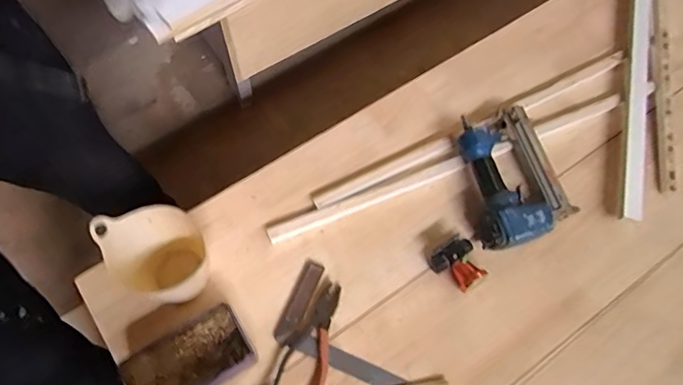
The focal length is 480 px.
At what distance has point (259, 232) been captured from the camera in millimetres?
777

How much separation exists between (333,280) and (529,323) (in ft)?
1.028

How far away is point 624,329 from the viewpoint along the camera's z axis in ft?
2.417

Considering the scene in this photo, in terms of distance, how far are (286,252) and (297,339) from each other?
0.457 feet

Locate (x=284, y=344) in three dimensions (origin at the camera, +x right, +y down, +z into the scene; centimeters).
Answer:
(-8.5, 22.8, 70.5)

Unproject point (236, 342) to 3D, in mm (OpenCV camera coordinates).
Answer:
(-156, 224, 699)

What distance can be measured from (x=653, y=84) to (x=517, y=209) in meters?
0.436

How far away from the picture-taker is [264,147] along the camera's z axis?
1497 mm

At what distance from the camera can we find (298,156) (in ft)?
2.703

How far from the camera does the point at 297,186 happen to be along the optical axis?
2.645 feet

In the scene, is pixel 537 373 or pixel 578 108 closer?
pixel 537 373

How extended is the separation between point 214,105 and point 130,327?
0.953m

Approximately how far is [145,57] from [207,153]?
414 mm

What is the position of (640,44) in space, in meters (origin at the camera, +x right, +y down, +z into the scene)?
(0.609, -0.302, 1.003)

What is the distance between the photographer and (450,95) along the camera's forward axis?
3.028 feet

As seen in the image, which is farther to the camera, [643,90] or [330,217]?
[643,90]

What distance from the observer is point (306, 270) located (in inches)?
29.72

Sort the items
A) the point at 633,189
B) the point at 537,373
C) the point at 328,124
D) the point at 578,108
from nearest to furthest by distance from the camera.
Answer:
the point at 537,373 < the point at 633,189 < the point at 578,108 < the point at 328,124

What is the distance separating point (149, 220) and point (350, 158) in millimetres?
346

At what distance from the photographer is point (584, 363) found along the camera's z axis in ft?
2.353

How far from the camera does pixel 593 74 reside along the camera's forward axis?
97.2 centimetres

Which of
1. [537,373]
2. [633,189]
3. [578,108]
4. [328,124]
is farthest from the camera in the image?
[328,124]
